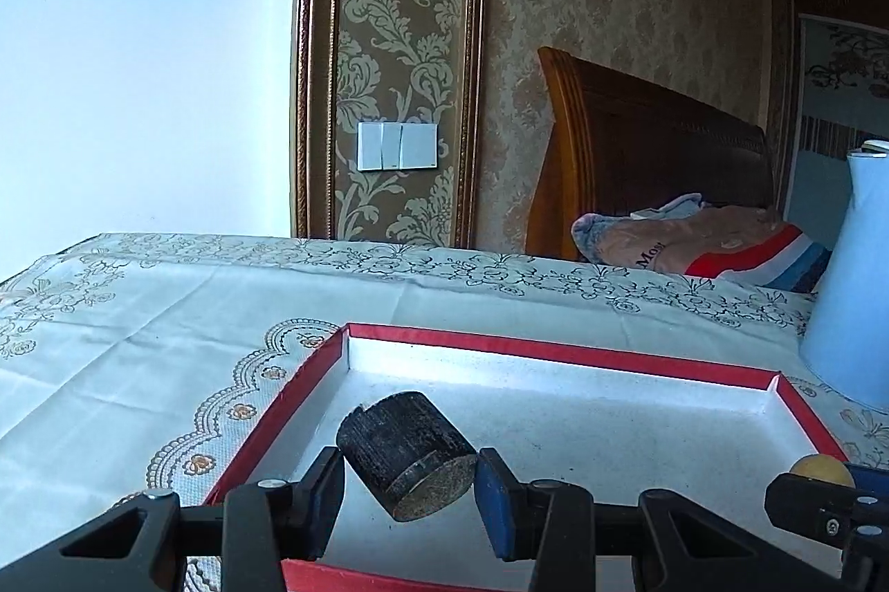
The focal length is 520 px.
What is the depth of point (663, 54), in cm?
139.9
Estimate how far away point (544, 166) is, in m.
1.191
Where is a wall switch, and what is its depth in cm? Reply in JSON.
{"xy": [370, 132], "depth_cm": 88.5}
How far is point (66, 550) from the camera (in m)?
0.068
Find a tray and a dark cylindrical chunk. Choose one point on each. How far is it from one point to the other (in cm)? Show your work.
Tray: at (620, 425), depth ≈ 30.2 cm
Dark cylindrical chunk: at (405, 450), depth ≈ 13.9 cm
Gap in the image plane ≈ 13.6 cm
Depth gap = 30.2 - 13.9 = 16.3 cm
Distance = sqrt(gap in the image plane^2 + depth gap^2) = sqrt(13.6^2 + 16.3^2) = 21.2 cm
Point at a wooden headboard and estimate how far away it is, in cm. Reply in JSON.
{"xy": [631, 144], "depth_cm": 125.4}
